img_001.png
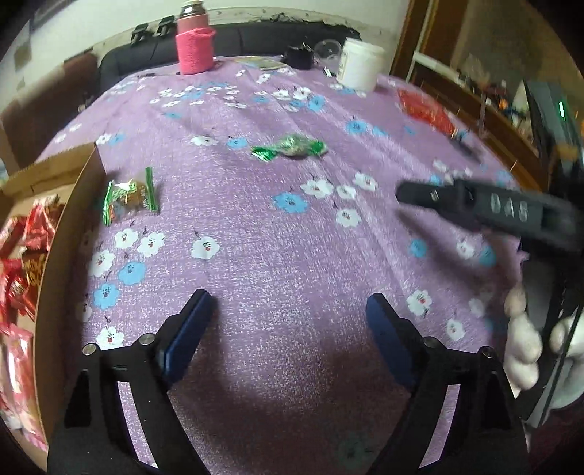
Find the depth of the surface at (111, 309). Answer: I'd estimate 0.10 m.
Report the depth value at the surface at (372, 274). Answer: 0.14 m, roughly.
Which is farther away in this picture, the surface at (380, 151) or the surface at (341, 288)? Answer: I'd go with the surface at (380, 151).
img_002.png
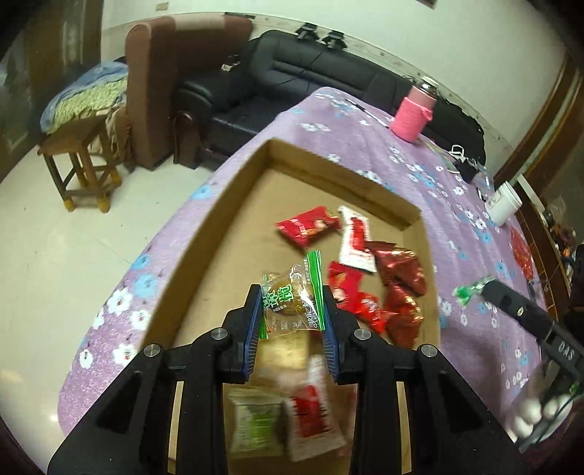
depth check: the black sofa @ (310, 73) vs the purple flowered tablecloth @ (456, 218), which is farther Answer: the black sofa
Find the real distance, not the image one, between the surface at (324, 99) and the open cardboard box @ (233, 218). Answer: It's about 0.45 m.
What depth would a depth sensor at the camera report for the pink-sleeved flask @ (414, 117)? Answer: Roughly 0.43 m from the viewpoint.
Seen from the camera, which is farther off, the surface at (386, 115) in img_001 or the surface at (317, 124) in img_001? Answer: the surface at (386, 115) in img_001
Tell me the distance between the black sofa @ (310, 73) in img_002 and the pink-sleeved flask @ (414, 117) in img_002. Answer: Estimated: 1.05 m.
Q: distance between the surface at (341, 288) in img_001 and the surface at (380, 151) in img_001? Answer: About 0.17 m.
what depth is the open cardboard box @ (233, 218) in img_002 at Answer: Somewhere near 0.20 m.
